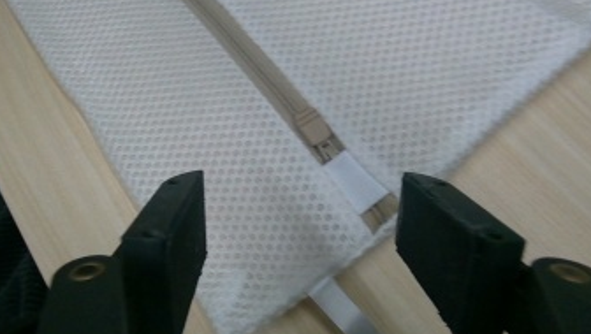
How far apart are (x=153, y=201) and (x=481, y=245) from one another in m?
0.065

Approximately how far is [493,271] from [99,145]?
0.165 meters

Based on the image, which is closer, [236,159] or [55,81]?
[236,159]

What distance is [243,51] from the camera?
0.587ft

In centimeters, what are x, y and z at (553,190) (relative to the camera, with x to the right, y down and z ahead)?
(9.9, 0.9, 15.4)

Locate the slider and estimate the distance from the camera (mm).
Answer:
[317,130], 164 mm

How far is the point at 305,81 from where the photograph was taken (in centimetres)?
17.3

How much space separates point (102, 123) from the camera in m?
0.175

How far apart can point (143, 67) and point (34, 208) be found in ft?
0.270

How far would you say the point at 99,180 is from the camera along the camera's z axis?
16.7cm

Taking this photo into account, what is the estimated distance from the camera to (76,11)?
194mm

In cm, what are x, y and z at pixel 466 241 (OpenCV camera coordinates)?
(3.2, 1.4, 7.4)

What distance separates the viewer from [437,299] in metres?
0.084

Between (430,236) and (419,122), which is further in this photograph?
(419,122)

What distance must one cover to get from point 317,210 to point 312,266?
0.074 ft

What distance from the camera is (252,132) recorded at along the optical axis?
0.547ft

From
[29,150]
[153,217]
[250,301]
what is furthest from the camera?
[29,150]

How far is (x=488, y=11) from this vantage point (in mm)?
176
